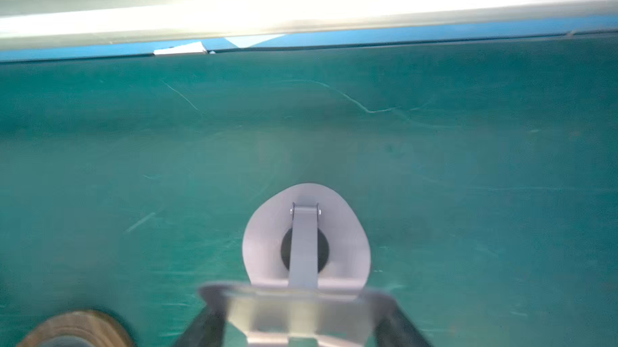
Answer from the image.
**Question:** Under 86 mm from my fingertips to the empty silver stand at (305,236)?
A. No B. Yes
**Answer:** B

